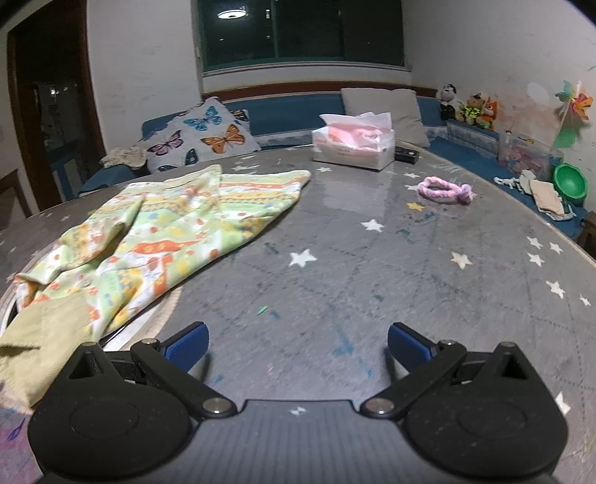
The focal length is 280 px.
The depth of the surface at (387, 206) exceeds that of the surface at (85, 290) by 0.10m.
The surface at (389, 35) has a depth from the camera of 2.09m.
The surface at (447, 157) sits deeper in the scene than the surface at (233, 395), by 1.38m.
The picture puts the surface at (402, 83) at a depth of 2.30m.
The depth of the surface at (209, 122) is 1.39m.
